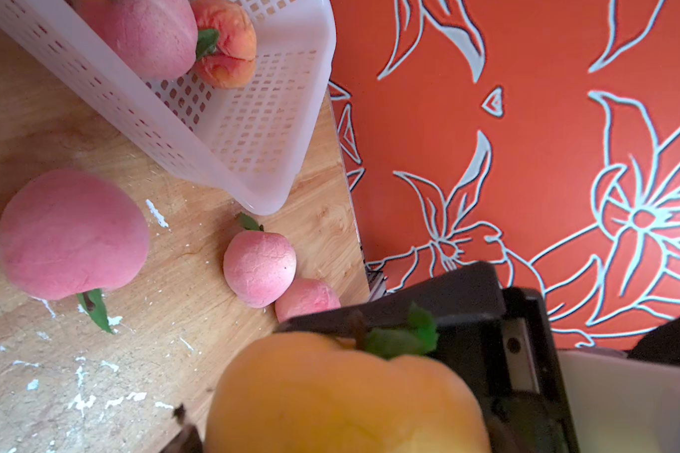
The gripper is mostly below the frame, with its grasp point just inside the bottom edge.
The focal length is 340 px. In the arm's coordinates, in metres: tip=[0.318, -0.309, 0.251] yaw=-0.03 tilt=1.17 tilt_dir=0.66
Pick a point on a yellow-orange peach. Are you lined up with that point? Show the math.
Yellow-orange peach: at (341, 445)
Where the gripper would land if it went straight down: (5, 372)
Offset right in the picture ≈ -0.025 m (measured parallel to the ground, though from here the point appears right of the landing spot)
Offset up in the picture ≈ 0.009 m (measured parallel to the ground, though from here the point appears below the landing spot)
Picture right, in the arm's axes = (cos(yaw), sin(yaw)) = (cos(-0.03), sin(-0.03)) = (1.000, -0.030)
Picture up, in the arm's axes = (-sin(yaw), cos(yaw)) = (0.030, 1.000)
Move = offset right * picture right + offset up * picture up = -0.025 * (1.000, -0.030) + 0.009 * (0.030, 1.000) = (-0.025, 0.010) m
Target = tip + move = (0.318, -0.309) + (-0.025, 0.010) = (0.293, -0.299) m
Length of the move = sqrt((-0.025)^2 + 0.010^2) = 0.027 m
Lined up (within 0.02 m)? 0.027 >= 0.02, so no
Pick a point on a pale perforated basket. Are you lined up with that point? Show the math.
Pale perforated basket: at (252, 135)
Where the gripper would land if it went straight down: (5, 372)
Offset right in the picture ≈ 0.136 m
Offset up in the picture ≈ 0.190 m
Picture right, in the arm's axes = (cos(yaw), sin(yaw)) = (cos(-0.03), sin(-0.03)) = (1.000, -0.030)
Picture up, in the arm's axes = (-sin(yaw), cos(yaw)) = (0.030, 1.000)
Move = offset right * picture right + offset up * picture up = 0.136 * (1.000, -0.030) + 0.190 * (0.030, 1.000) = (0.142, 0.186) m
Target = tip + move = (0.318, -0.309) + (0.142, 0.186) = (0.460, -0.123) m
Length of the move = sqrt(0.142^2 + 0.186^2) = 0.234 m
Lined up (within 0.02 m)? 0.234 >= 0.02, so no
